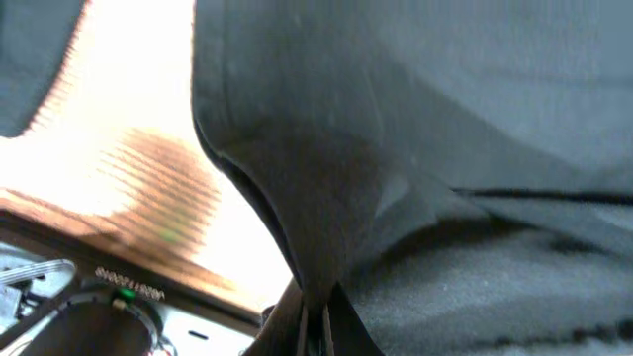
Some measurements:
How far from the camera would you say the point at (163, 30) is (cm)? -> 17.5 cm
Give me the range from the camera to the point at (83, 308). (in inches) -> 7.3 in
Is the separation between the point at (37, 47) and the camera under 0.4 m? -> yes
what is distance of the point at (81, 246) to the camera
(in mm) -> 224 mm
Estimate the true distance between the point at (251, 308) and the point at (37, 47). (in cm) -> 21.1 cm
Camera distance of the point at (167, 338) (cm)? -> 22.5 cm
